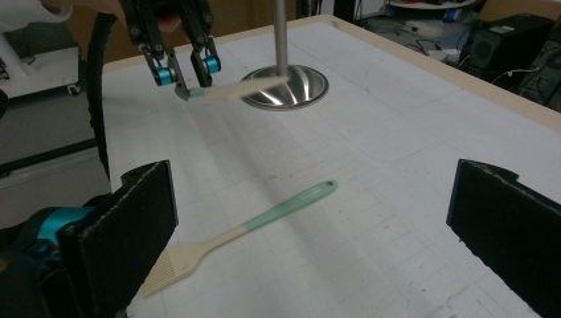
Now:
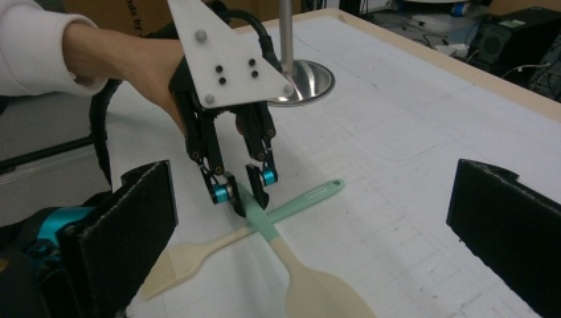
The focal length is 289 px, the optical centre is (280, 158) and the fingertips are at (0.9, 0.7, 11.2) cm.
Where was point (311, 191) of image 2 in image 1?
[305, 191]
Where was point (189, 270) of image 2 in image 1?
[187, 268]
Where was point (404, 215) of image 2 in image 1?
[394, 214]
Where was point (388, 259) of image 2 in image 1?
[379, 255]
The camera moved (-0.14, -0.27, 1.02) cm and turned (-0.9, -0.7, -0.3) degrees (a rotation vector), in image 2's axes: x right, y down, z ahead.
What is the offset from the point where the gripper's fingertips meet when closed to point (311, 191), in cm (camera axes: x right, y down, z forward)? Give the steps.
Match in image 1: (305, 191)
Lens distortion: small
Without the rotation = (305, 191) rotated by (0.9, 0.7, 0.3) degrees = (308, 187)
Parallax in y = 187 - 191 = -4 px, too small to triangulate
Depth by eye ~ 28.4 cm
Right of the camera = (x - centre x) * depth / focal length = (311 - 280) * 28.4 / 289 = 3.0 cm
Down from the camera = (y - centre y) * depth / focal length = (191 - 158) * 28.4 / 289 = 3.2 cm
Offset = (right, down, depth) - fingertips = (3.0, 3.2, 28.4) - (0.9, 0.7, 11.2) = (2.1, 2.5, 17.2) cm
Between the fingers? no
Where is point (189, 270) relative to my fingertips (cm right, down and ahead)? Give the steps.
Match in image 1: (187, 268)
Lens distortion: small
Without the rotation = (187, 268) rotated by (0.9, 0.7, 0.3) degrees = (191, 262)
Parallax in y = 262 - 270 = -8 px, too small to triangulate
Depth by eye ~ 23.0 cm
Right of the camera = (x - centre x) * depth / focal length = (189 - 280) * 23.0 / 289 = -7.2 cm
Down from the camera = (y - centre y) * depth / focal length = (270 - 158) * 23.0 / 289 = 8.9 cm
Offset = (right, down, depth) - fingertips = (-7.2, 8.9, 23.0) - (0.9, 0.7, 11.2) = (-8.1, 8.2, 11.8) cm
Between the fingers? no
